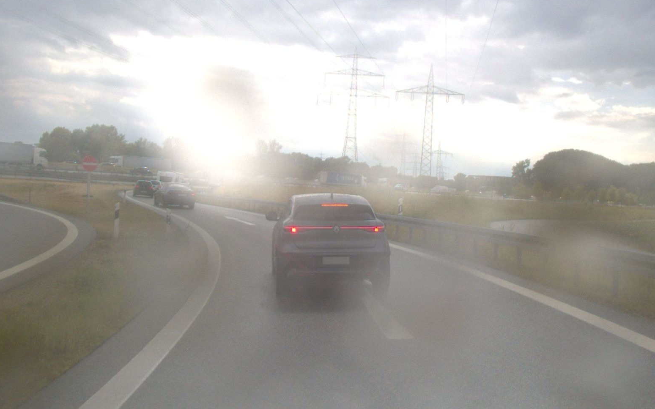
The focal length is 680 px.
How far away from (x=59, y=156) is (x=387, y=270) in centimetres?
2856

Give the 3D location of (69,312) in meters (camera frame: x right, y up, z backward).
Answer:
(-3.11, -1.25, -8.46)

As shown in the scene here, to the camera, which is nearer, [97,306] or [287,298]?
[97,306]

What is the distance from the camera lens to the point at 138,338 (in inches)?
299

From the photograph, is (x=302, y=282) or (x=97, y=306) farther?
(x=302, y=282)

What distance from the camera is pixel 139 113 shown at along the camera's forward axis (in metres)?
35.5

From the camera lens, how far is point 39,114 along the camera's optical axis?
33779 mm

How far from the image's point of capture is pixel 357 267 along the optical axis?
953 cm

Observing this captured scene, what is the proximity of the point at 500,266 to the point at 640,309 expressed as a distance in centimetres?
531

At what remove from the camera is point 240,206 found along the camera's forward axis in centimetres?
4859

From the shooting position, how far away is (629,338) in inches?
285

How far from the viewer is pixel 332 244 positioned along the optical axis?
31.2 ft

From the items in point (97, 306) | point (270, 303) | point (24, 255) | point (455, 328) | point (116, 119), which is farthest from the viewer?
point (116, 119)

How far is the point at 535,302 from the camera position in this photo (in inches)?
381

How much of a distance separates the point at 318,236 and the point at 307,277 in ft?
1.83

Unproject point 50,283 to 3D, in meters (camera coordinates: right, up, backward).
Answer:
(-4.54, -1.24, -11.50)

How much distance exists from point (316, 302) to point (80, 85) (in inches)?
1118

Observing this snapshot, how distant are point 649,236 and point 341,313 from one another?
98.3ft

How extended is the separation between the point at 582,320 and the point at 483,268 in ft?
18.1

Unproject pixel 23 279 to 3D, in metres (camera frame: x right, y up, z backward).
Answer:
(-4.94, -1.16, -11.42)

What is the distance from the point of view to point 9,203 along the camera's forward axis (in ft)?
138

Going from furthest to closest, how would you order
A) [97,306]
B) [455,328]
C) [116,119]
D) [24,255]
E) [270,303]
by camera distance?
[116,119] > [24,255] > [270,303] > [97,306] > [455,328]
